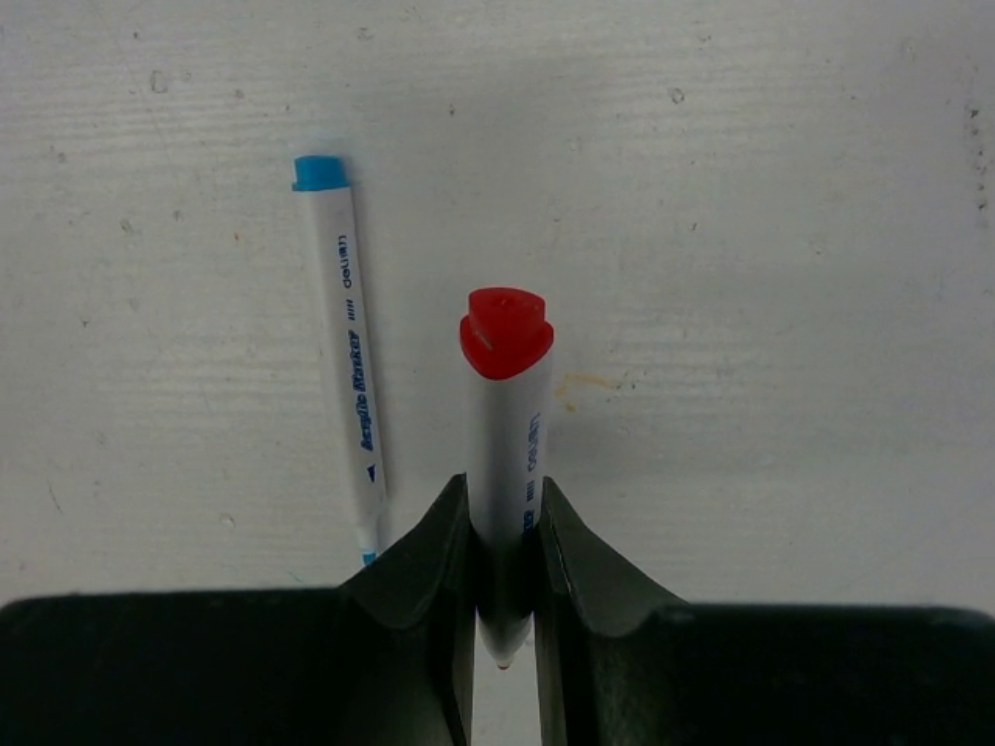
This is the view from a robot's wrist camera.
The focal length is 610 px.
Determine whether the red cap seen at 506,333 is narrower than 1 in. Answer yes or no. Yes
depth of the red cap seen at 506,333 3.5 in
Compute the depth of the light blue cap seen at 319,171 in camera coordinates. 5.2 in
